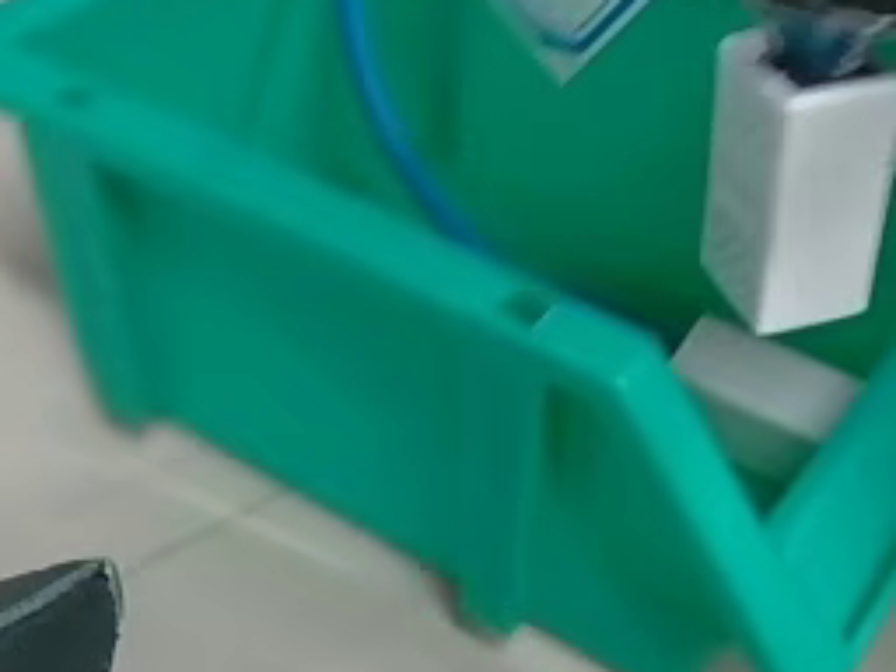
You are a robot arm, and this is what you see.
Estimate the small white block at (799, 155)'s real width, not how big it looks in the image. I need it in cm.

I'd say 2.4 cm.

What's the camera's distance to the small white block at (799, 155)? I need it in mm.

About 170 mm from the camera.

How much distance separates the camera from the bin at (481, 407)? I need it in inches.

Close to 8.2 in.

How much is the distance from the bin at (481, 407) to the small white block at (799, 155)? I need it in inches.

2.4 in

